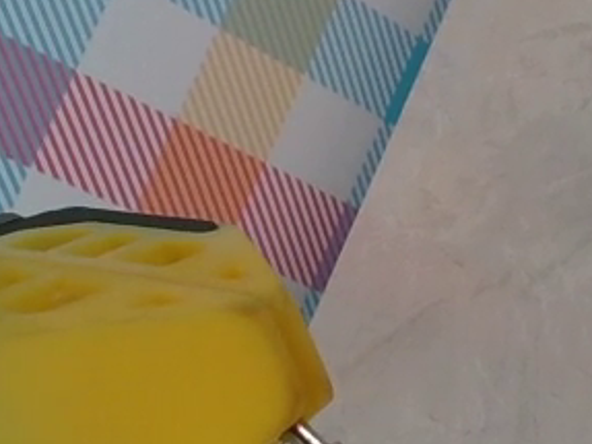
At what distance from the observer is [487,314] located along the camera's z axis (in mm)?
466

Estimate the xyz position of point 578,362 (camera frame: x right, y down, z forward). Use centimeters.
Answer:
(13.8, 6.9, 38.1)

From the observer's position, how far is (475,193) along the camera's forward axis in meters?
0.537

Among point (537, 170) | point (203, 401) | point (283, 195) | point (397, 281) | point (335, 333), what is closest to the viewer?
point (203, 401)

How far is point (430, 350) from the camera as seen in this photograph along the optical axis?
1.663 feet

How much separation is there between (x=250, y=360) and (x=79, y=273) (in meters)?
0.030

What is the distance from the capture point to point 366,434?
53.3cm

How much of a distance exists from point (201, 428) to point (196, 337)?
1.0 centimetres

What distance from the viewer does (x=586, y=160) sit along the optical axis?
442 mm

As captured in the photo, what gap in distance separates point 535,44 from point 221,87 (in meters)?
0.290

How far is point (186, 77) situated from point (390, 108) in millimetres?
195

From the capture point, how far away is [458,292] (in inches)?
19.87

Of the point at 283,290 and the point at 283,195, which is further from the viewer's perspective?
the point at 283,195

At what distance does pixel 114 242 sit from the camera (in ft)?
0.412

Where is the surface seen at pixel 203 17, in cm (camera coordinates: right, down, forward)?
(-7.7, -17.4, 71.7)

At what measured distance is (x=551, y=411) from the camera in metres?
0.384

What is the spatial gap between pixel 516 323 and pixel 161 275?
1.200ft

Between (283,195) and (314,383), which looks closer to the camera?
(314,383)

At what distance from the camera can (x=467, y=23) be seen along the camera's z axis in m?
0.664

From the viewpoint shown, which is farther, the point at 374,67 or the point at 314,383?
the point at 374,67

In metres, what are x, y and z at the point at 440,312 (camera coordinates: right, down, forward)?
(0.093, 0.059, 0.515)

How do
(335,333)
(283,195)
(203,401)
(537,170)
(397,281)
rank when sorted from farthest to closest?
(283,195) → (335,333) → (397,281) → (537,170) → (203,401)

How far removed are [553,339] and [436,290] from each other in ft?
0.430
